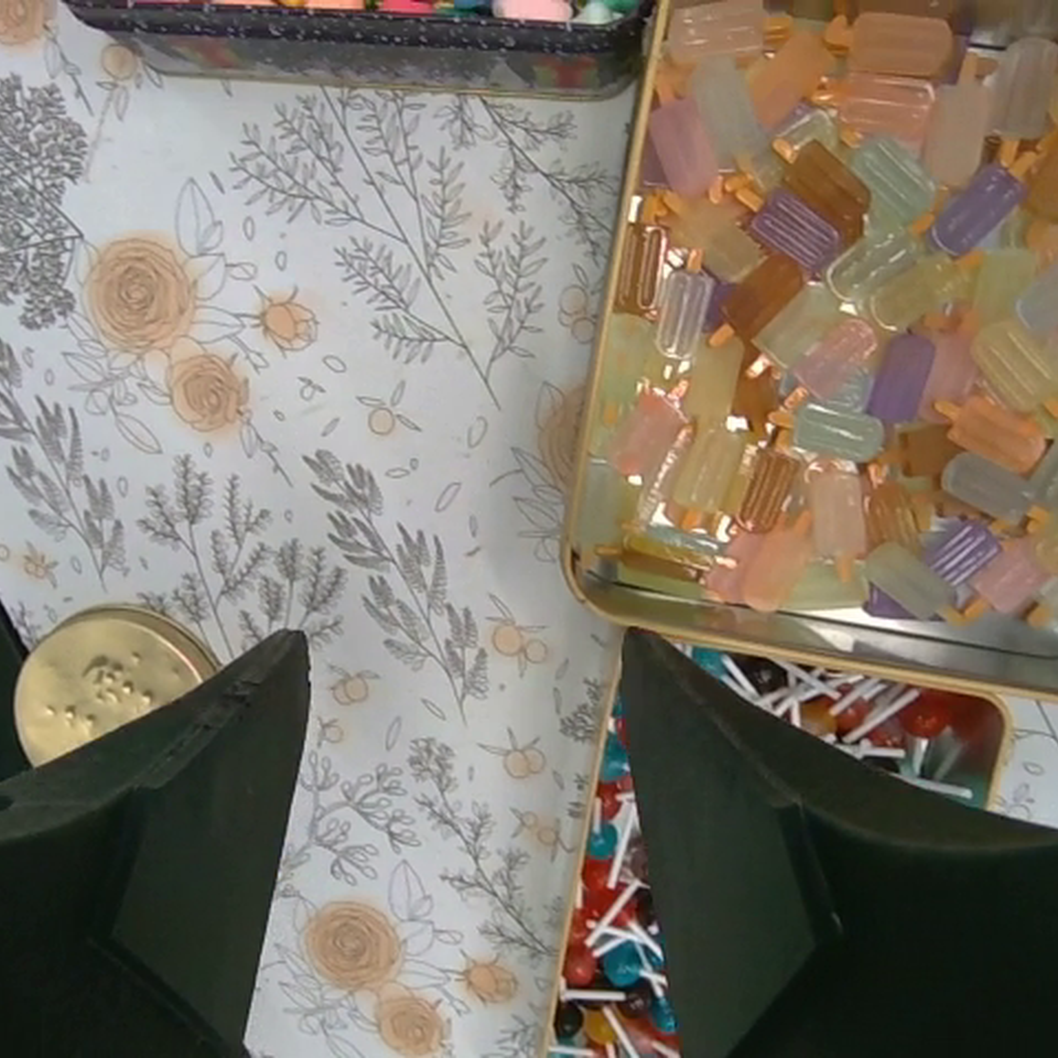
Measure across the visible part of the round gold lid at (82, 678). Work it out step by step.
Physical span ≈ 7.5 cm
Edge pixels: (14, 712), (184, 629)
Span in pixels = √((184 - 14)² + (712 - 629)²) = 189 px
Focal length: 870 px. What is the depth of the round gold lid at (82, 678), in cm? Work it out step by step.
Distance from the camera = focal length · physical span / span in pixels = 870 · 7.5 / 189 = 34.5 cm
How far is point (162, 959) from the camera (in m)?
0.080
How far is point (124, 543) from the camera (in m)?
0.323
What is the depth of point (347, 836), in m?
0.333
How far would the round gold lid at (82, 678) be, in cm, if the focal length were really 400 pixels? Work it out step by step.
Distance from the camera = focal length · physical span / span in pixels = 400 · 7.5 / 189 = 15.9 cm
